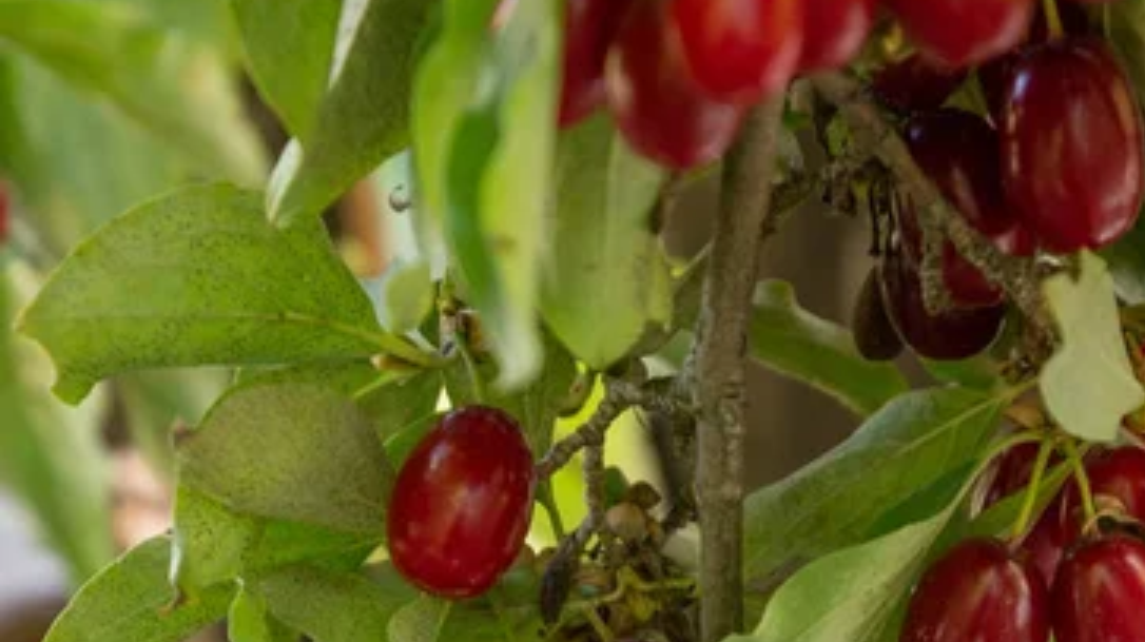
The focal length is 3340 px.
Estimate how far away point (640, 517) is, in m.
0.348
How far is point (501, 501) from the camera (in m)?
0.324
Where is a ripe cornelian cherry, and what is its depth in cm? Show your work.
Position in the image: (1073, 143)
Edges: (1061, 42), (1083, 245)
Apparent span = √((1083 − 1061)² + (245 − 42)²) = 204 px
Physical span ≈ 1.8 cm
Depth = focal length × physical span ÷ apparent span = 3340 × 1.8 ÷ 204 = 29.5 cm
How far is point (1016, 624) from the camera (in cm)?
32.4
